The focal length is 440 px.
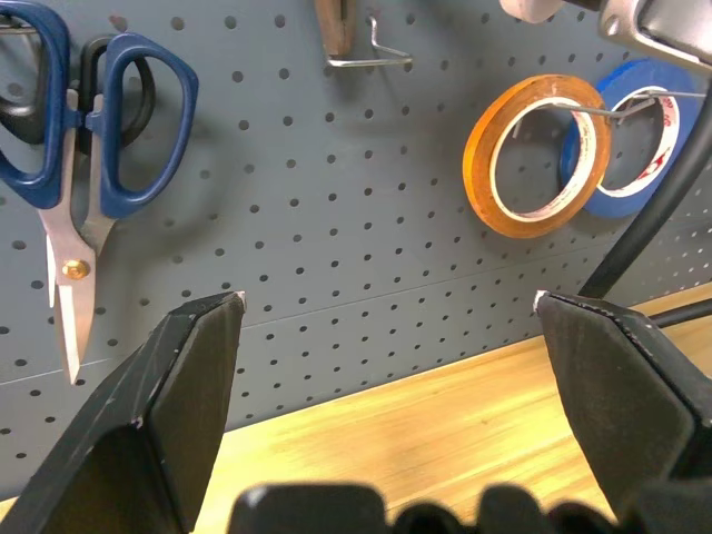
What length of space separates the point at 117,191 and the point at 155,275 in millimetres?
73

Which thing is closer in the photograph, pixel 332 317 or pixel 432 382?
pixel 332 317

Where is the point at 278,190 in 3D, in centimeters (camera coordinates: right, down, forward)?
(-4.5, -4.8, 25.7)

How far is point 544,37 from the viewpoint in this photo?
10.65 inches

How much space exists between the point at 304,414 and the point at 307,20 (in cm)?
27.5

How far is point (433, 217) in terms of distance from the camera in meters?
0.309

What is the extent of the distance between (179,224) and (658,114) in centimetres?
35.9

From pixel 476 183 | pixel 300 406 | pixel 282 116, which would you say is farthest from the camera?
pixel 300 406

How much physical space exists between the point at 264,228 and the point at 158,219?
5.9 centimetres

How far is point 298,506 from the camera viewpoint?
0.045 metres

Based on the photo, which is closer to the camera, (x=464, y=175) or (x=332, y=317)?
(x=464, y=175)

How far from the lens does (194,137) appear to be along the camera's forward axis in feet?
0.739

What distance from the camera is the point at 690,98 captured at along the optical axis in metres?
0.317

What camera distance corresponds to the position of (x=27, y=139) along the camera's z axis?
0.181 metres

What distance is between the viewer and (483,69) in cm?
26.7

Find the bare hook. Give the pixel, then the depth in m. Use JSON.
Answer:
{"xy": [398, 55], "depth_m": 0.243}

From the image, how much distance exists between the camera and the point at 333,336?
332 millimetres

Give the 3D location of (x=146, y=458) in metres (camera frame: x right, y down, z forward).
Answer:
(-0.030, 0.027, 0.063)
